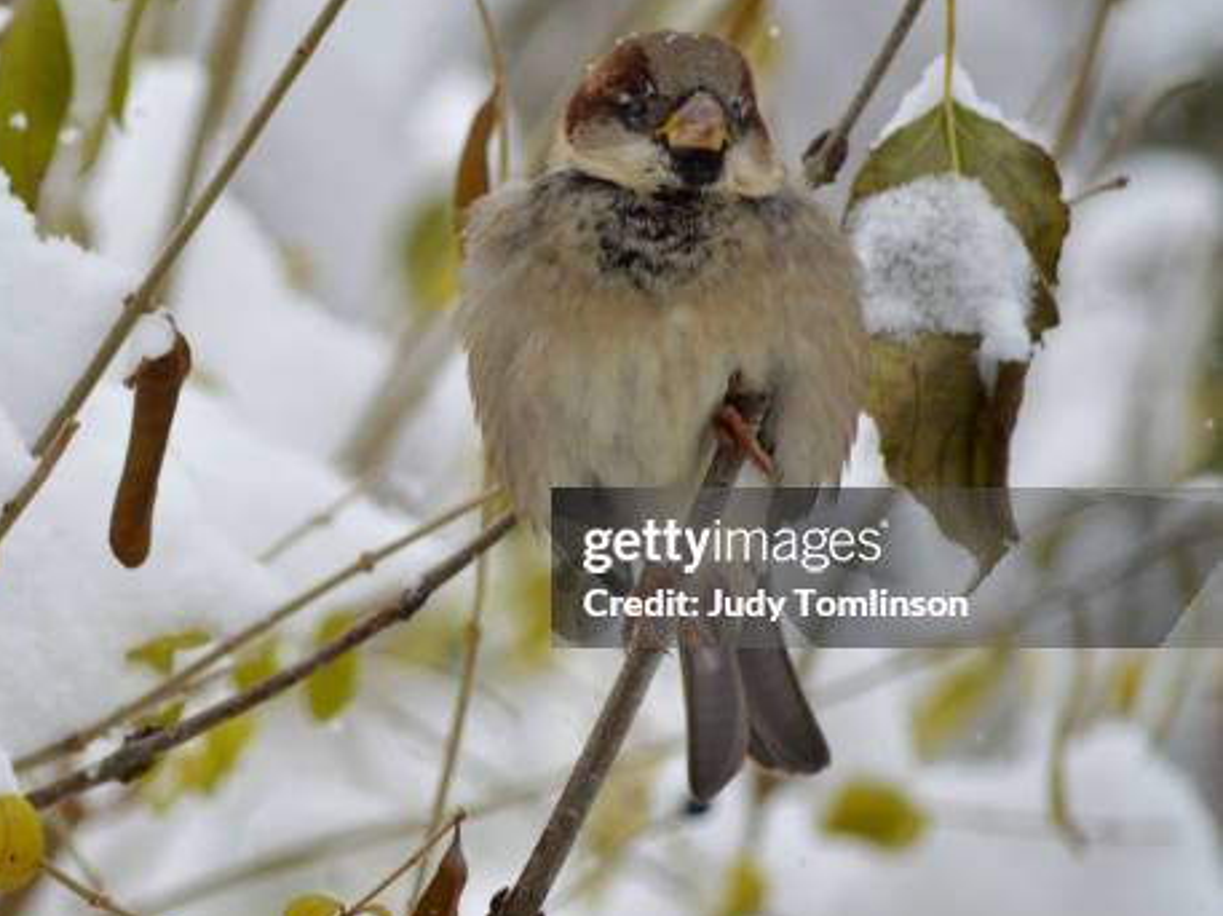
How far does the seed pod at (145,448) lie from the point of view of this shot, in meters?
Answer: Somewhere near 0.568 m.
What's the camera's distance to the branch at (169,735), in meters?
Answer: Close to 0.586 m.
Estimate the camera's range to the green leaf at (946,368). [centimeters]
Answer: About 63.5 cm from the camera.
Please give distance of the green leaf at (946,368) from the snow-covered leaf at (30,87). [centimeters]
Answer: I'd say 18.4 cm.
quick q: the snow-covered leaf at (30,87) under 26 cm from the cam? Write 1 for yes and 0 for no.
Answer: 0
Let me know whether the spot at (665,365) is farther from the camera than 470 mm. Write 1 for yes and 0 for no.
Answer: 1
